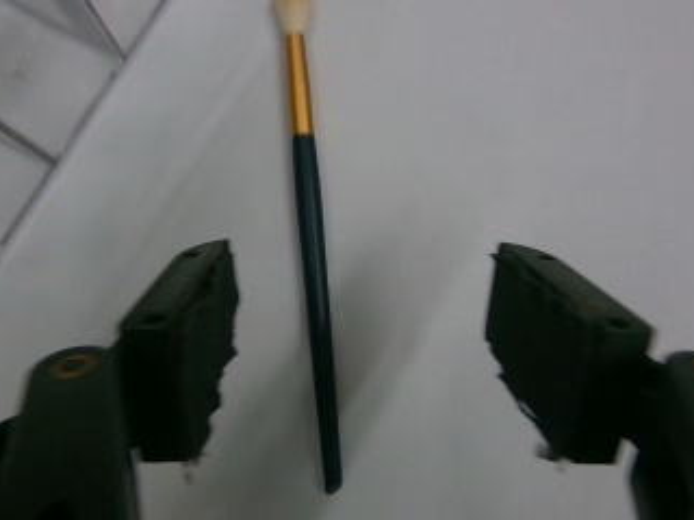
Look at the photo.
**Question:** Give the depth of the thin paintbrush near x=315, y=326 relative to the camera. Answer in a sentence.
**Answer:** The picture puts the thin paintbrush near x=315, y=326 at a depth of 14.3 centimetres.

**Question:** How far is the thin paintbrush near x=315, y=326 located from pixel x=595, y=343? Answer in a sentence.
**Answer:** As the crow flies, the thin paintbrush near x=315, y=326 to pixel x=595, y=343 is 8.6 centimetres.

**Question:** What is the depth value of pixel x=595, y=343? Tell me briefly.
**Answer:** The distance between the lens and pixel x=595, y=343 is 7.1 centimetres.

